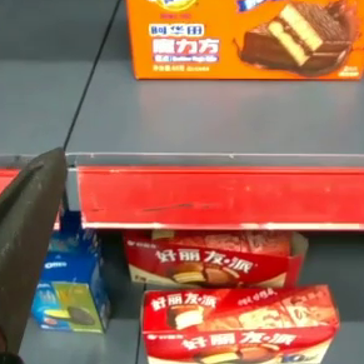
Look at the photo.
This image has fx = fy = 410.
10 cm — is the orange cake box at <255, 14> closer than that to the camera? No
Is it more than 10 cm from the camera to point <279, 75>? Yes
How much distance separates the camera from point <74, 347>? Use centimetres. 58.0
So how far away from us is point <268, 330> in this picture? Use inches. 19.5
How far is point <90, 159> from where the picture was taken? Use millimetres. 255
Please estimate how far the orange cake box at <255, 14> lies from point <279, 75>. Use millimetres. 52
